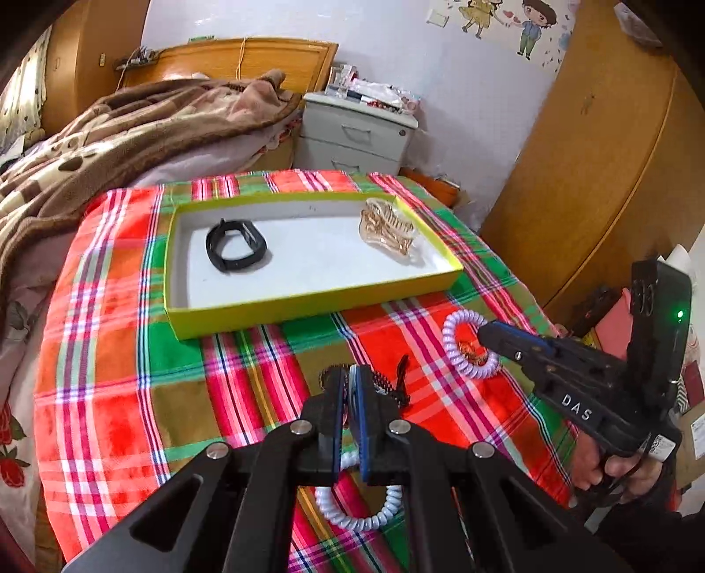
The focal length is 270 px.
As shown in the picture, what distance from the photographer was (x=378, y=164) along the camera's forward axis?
2.881 feet

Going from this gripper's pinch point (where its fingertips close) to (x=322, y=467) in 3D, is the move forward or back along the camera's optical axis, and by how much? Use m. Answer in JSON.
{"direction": "back", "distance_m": 0.067}

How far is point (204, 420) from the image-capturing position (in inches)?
5.69

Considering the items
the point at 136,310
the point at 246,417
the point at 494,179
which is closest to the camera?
the point at 246,417

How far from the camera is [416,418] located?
183 mm

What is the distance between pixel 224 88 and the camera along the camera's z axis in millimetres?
728

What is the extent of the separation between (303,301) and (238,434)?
0.10 metres

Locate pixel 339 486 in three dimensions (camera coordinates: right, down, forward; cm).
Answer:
(-0.6, 11.4, 14.1)

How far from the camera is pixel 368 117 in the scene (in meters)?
0.76

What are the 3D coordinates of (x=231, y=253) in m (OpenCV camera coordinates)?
(-0.114, -0.049, 0.244)

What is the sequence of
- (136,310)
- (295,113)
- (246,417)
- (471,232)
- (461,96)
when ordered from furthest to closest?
(461,96) → (295,113) → (471,232) → (136,310) → (246,417)

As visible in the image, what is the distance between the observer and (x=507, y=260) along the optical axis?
111.1 cm

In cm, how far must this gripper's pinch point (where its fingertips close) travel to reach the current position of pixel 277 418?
6.9

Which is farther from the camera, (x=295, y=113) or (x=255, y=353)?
(x=295, y=113)

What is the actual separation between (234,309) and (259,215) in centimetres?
15.4

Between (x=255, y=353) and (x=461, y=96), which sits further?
(x=461, y=96)

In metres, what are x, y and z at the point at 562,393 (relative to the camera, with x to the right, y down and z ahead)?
(0.116, 0.049, 0.107)

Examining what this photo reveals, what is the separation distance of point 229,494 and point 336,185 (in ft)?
1.33

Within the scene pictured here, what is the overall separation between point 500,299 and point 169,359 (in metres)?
0.36

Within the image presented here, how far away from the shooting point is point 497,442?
0.594 ft

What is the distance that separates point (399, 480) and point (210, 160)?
64.4 centimetres

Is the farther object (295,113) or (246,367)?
(295,113)

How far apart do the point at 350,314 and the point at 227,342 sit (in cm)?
10.6

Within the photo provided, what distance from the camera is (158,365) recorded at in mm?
155

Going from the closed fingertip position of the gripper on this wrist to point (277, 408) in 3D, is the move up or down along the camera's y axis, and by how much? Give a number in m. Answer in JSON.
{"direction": "down", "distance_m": 0.035}

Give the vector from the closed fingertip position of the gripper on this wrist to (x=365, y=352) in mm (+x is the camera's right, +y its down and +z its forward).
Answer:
(13, 4, 79)

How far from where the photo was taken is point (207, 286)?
211 mm
